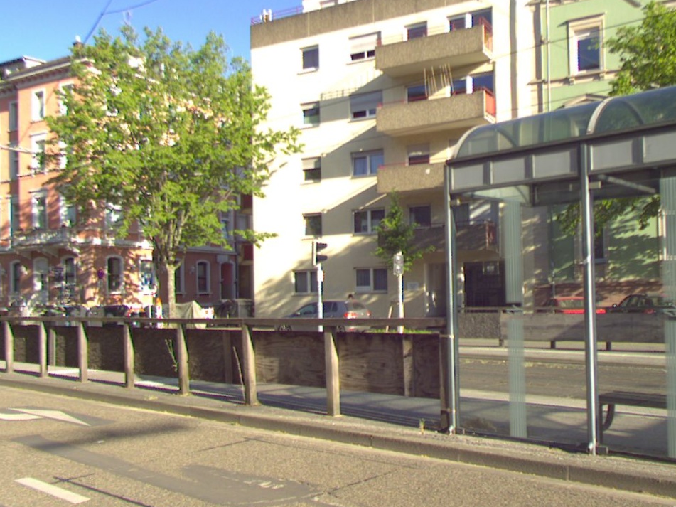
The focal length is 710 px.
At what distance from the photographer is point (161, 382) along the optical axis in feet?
36.0

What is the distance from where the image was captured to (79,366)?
11.6m

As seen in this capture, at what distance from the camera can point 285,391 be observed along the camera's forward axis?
9.43 meters

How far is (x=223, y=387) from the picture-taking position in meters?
10.3

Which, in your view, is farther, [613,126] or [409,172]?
[409,172]

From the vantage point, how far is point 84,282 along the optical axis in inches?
1707

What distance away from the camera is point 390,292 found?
33434 millimetres

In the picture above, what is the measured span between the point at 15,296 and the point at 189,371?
139ft

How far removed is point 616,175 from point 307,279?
29.2m

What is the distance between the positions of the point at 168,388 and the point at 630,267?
22.8 m

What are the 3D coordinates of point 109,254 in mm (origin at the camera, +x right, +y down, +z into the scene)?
(-13938, 87, 44273)

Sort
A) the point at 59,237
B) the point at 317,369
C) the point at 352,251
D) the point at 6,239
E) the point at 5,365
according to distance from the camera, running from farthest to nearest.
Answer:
the point at 6,239, the point at 59,237, the point at 352,251, the point at 5,365, the point at 317,369

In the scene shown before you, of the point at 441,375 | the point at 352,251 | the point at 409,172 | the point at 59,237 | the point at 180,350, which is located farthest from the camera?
the point at 59,237

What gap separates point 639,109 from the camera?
21.6 feet

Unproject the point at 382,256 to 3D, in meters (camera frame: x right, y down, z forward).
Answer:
(1.82, 0.13, 28.75)

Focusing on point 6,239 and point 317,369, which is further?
point 6,239

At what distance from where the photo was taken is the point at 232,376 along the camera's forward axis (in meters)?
8.99

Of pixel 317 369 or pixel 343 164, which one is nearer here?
pixel 317 369

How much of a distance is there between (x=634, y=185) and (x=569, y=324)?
10.9m

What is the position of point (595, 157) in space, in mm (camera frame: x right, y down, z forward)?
(2065, -745, 5600)

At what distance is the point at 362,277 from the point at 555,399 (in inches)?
1030

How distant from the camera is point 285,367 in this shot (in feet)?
27.4

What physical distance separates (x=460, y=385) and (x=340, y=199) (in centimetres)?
2878
